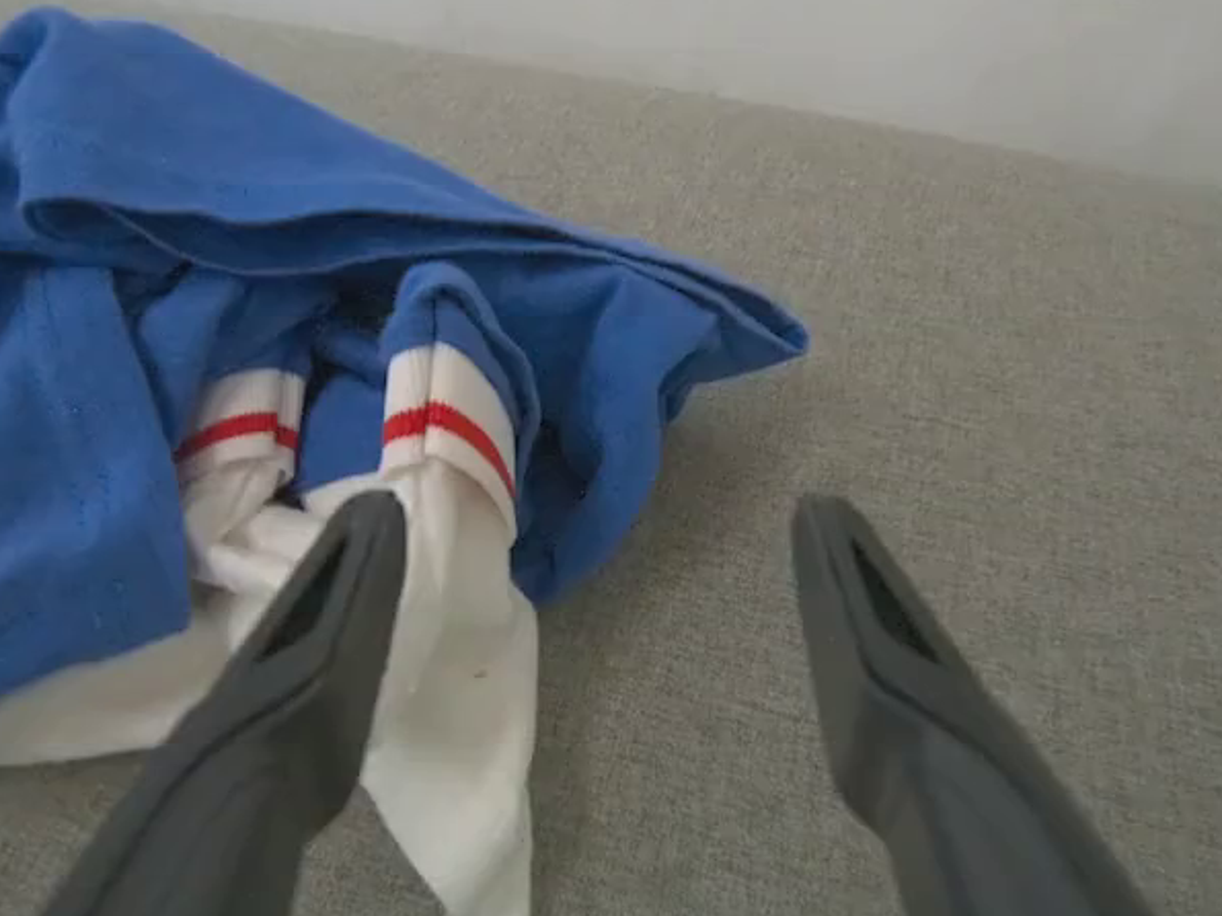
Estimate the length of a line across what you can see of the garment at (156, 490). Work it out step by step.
True span ≈ 14.9 cm
Opposite edges: (37, 760), (324, 112)
Span in pixels = √((324 - 37)² + (760 - 112)²) = 709 px
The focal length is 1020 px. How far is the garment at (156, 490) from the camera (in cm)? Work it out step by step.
Depth = focal length · true span / span in pixels = 1020 · 14.9 / 709 = 21.4 cm
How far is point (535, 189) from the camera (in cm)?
35.5
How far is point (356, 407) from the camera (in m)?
0.225
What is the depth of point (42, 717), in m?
0.208
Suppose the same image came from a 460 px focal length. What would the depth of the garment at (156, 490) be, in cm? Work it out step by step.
Depth = focal length · true span / span in pixels = 460 · 14.9 / 709 = 9.7 cm
